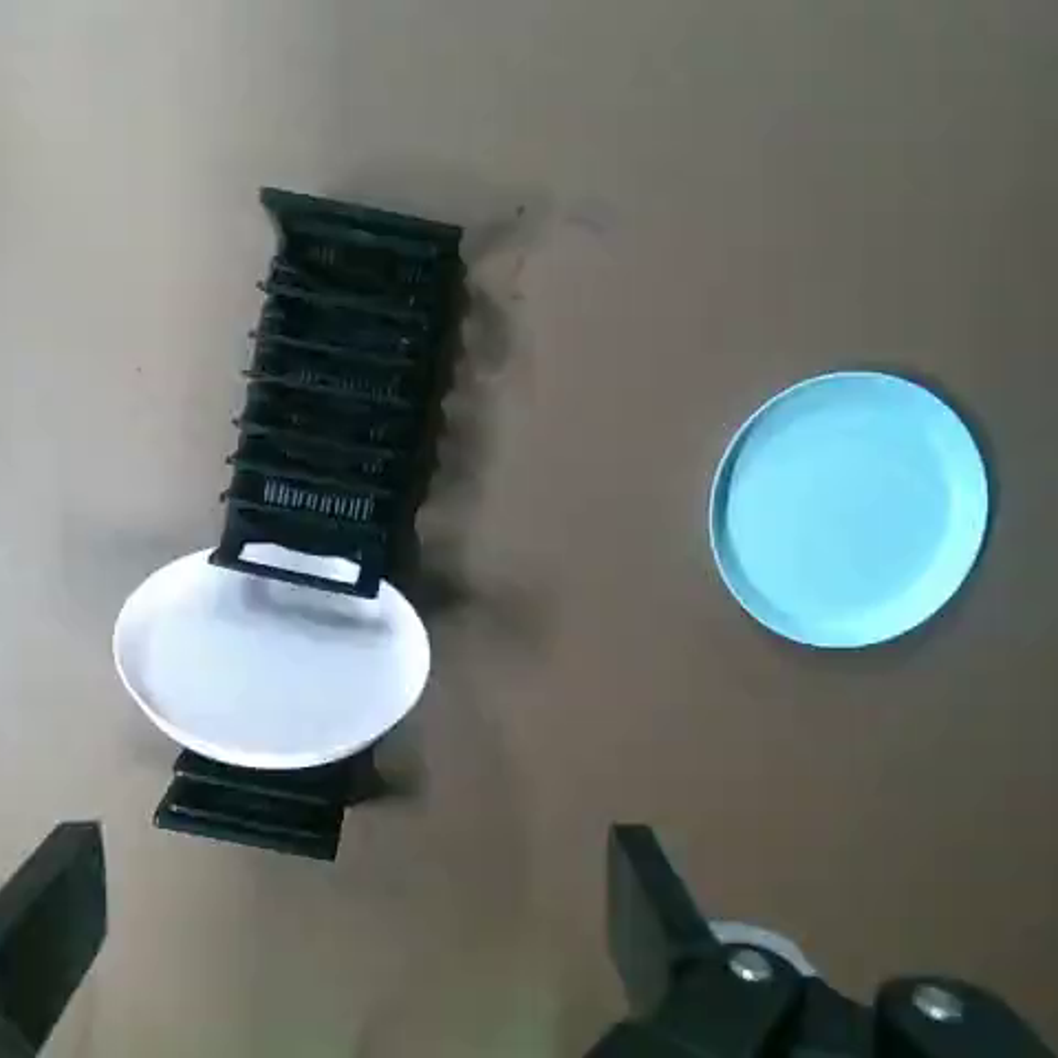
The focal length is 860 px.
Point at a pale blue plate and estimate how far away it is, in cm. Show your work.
Pixel: (849, 501)
Edges: (710, 510), (988, 510)
Size in pixels = 988 - 710 = 278 px
Physical size ~ 18.5 cm
Depth = focal length * physical size / size in pixels = 860 * 18.5 / 278 = 57.2 cm
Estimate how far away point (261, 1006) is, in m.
0.639
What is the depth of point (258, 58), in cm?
55.1
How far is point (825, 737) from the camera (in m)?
0.605
